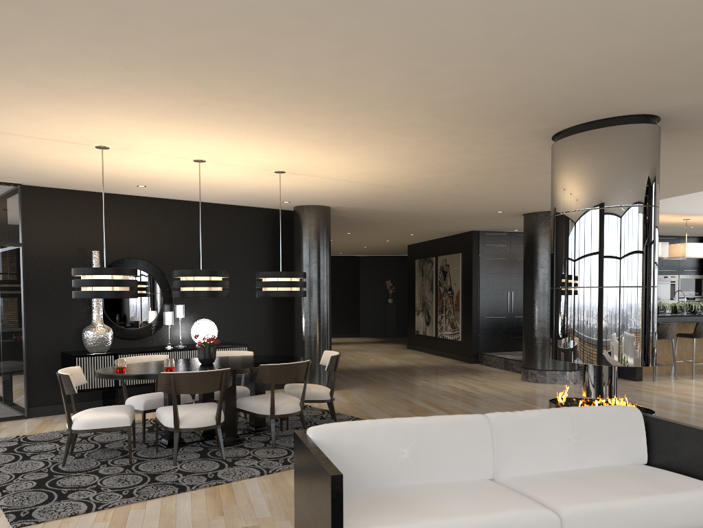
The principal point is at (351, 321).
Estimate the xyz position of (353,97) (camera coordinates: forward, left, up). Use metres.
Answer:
(4.01, -0.01, 1.48)

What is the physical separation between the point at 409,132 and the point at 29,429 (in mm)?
5068

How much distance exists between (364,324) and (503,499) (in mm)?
17678

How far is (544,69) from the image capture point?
3.52 meters

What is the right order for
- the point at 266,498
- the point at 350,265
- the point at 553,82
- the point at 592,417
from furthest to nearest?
the point at 350,265, the point at 266,498, the point at 553,82, the point at 592,417

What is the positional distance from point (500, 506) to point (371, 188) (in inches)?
211

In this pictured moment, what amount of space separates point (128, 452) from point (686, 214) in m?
9.37

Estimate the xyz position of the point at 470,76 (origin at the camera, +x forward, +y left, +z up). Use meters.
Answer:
(3.63, -0.71, 1.47)

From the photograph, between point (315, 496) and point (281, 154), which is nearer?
point (315, 496)

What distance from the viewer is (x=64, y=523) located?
384cm

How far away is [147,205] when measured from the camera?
795 cm

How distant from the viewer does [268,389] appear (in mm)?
9141

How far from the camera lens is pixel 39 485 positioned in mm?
4567

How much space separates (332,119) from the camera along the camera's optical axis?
4508 mm

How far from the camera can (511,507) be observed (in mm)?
2622

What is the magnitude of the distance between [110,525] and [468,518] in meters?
2.43

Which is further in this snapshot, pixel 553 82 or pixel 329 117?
pixel 329 117

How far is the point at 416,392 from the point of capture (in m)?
8.92

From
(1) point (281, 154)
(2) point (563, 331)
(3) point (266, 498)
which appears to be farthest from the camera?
(1) point (281, 154)

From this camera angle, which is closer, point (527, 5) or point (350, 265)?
point (527, 5)

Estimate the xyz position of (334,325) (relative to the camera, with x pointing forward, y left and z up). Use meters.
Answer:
(20.18, 0.56, -0.11)

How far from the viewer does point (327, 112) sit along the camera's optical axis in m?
4.32

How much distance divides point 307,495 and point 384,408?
16.2ft
